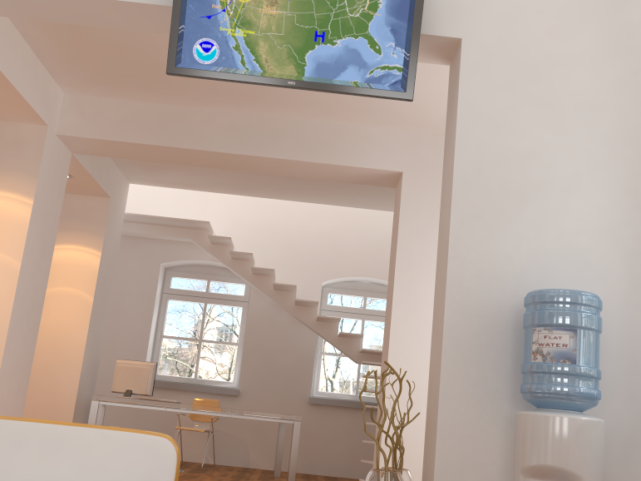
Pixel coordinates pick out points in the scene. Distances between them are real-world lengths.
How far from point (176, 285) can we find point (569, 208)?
365 inches

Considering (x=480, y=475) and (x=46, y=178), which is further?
(x=46, y=178)

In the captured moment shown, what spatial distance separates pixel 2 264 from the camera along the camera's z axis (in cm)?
617

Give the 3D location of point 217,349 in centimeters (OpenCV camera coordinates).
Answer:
(-171, 180, 1225)

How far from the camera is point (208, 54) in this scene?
13.5ft

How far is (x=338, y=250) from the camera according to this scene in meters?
10.5

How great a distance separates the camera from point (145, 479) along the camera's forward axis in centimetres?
261

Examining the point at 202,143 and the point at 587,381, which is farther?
the point at 202,143

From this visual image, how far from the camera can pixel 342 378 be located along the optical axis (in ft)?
40.0

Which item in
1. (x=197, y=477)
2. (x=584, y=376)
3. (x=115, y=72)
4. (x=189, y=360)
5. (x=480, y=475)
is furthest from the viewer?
(x=189, y=360)

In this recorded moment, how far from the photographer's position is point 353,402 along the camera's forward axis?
9986 millimetres

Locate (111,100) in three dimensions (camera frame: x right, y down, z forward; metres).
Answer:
(-1.91, -1.28, 6.75)

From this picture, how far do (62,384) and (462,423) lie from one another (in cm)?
565

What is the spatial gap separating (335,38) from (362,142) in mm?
2638

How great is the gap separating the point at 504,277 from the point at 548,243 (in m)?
0.32

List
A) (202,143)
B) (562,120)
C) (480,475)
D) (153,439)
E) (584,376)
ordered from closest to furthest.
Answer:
(153,439) → (584,376) → (480,475) → (562,120) → (202,143)

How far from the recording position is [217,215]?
10.6 meters

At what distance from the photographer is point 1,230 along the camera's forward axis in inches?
246

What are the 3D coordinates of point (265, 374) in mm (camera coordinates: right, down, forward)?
(-753, 1832, 10120)

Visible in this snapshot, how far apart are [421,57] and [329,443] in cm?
663

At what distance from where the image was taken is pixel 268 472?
9497mm

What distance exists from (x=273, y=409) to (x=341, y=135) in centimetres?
469

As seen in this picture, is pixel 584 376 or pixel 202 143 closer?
pixel 584 376
